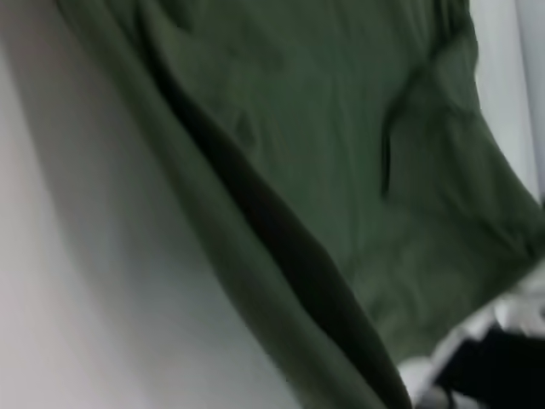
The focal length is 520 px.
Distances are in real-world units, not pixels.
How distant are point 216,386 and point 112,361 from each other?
0.055 metres

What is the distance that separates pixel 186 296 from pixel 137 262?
28 mm

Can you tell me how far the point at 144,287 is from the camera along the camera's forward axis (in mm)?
197

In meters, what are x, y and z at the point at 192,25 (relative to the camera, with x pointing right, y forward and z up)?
(-0.033, 0.230, 0.080)

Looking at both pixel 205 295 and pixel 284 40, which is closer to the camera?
pixel 205 295

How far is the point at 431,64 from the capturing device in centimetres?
44.2

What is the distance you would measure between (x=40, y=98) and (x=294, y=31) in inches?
6.52

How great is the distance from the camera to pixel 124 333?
188 millimetres

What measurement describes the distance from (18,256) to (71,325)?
0.096ft

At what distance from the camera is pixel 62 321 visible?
170 millimetres

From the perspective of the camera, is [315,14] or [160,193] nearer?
[160,193]

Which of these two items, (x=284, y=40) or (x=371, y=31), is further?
(x=371, y=31)

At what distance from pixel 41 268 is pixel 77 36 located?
0.269 ft

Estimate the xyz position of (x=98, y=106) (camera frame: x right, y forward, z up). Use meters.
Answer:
(-0.061, 0.189, 0.036)

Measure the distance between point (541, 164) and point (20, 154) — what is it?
2.546 ft

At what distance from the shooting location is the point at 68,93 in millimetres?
180

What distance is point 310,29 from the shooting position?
1.017 feet

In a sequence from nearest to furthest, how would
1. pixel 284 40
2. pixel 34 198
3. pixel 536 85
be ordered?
1. pixel 34 198
2. pixel 284 40
3. pixel 536 85

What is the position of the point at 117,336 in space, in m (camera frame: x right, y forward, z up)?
(-0.053, 0.186, -0.046)

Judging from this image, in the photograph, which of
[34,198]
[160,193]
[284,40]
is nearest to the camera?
[34,198]

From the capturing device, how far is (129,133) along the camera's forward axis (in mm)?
198

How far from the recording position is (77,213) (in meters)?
0.178

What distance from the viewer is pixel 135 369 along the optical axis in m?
0.191
